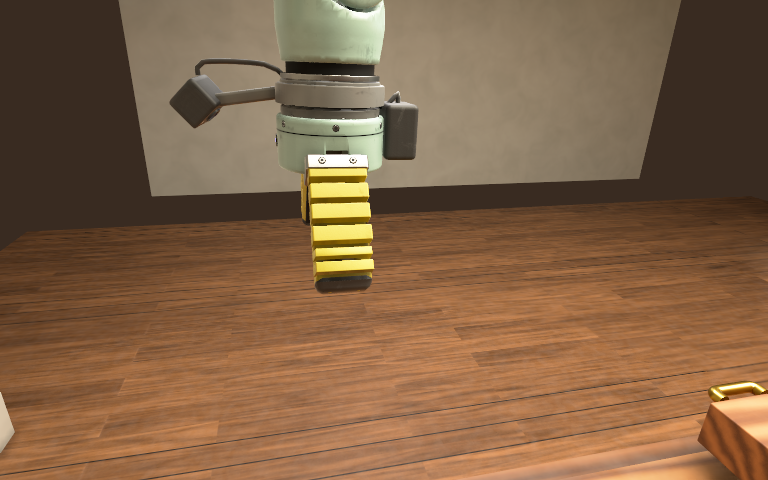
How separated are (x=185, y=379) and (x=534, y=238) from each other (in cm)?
314.2

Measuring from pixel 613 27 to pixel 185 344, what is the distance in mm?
5908

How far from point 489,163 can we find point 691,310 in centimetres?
328.7

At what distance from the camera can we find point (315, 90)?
0.263 meters

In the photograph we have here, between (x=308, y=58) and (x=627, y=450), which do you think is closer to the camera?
(x=308, y=58)

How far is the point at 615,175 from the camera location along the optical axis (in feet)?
21.034

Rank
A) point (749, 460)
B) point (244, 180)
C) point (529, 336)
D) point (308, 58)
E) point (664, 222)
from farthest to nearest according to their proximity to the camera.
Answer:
point (244, 180), point (664, 222), point (529, 336), point (749, 460), point (308, 58)

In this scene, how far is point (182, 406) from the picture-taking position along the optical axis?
2106 millimetres

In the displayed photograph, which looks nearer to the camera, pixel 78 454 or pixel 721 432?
pixel 721 432

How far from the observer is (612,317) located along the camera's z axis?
293.9 cm

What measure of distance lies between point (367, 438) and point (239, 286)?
1.648 meters

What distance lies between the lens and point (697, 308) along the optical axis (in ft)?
10.089

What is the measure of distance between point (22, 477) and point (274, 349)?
3.745 feet

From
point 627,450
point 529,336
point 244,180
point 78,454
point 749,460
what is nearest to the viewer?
point 749,460

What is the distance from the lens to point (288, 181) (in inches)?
213.43

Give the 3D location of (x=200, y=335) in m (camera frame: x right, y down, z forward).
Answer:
(-1.056, 0.550, 2.638)

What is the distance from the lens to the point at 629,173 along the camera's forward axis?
6451mm

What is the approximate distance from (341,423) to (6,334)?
205.3 cm

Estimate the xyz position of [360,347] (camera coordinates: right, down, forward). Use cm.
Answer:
(-13.2, 60.2, 256.8)

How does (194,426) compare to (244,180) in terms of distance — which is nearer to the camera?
(194,426)

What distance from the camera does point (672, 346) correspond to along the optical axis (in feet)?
8.703

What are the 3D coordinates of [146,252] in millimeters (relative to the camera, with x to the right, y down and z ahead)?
(-1921, 101, 3706)

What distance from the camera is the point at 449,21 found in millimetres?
5164
